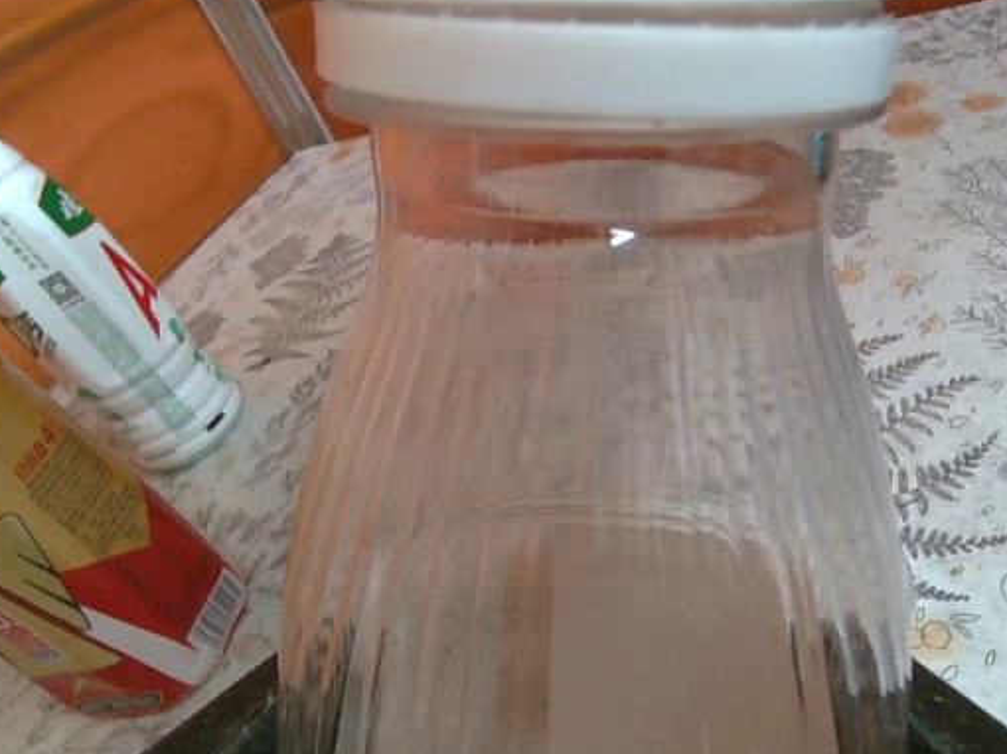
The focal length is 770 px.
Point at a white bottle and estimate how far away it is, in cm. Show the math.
Pixel: (20, 239)
Edge pixels: (12, 331), (109, 233)
Span in the image = sqrt((109 - 12)**2 + (331 - 233)**2) = 138 px
Physical span ~ 6.2 cm
Distance from the camera = focal length * physical span / span in the image = 770 * 6.2 / 138 = 34.6 cm
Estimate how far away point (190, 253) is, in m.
0.665
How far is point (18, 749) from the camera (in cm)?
30.5
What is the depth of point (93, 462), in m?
0.264
